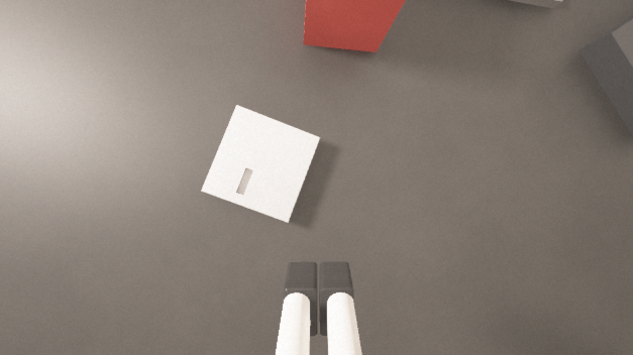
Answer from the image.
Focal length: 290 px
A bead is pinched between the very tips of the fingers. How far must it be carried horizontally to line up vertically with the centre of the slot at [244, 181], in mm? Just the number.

61

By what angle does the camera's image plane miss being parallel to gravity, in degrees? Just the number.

84

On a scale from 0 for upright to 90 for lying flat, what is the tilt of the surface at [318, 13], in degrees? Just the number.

0

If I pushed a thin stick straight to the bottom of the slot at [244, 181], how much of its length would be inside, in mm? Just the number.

4

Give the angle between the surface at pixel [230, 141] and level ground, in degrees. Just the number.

0

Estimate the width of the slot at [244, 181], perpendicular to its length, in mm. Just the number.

5

